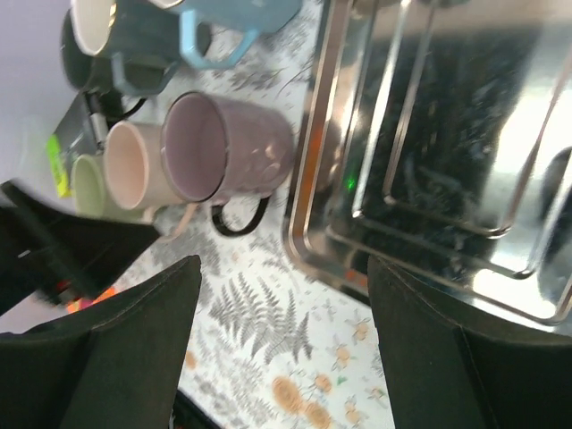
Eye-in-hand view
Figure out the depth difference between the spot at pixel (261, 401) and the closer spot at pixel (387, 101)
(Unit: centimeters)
About 13.8cm.
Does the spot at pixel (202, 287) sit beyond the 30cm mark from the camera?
Yes.
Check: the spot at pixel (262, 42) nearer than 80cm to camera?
Yes.
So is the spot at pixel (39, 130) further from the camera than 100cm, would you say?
No.
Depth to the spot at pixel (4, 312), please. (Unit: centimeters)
About 25.2cm.
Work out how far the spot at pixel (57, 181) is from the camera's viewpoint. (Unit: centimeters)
About 57.5cm.
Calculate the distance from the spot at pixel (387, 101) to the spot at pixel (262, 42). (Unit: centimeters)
About 14.6cm.
